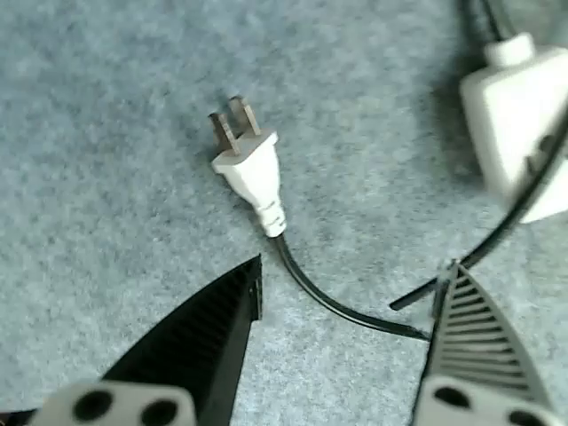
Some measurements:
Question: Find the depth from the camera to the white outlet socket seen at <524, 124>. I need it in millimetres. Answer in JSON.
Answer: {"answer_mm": 119}

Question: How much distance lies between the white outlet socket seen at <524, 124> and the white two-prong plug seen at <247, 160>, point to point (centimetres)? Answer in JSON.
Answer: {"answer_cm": 8.4}

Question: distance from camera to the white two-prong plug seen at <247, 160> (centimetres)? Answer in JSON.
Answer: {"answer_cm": 12.9}

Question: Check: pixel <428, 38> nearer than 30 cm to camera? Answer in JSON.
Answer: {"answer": true}

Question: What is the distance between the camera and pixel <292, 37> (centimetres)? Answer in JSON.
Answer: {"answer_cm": 13.0}

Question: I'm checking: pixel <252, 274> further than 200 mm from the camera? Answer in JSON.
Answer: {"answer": false}

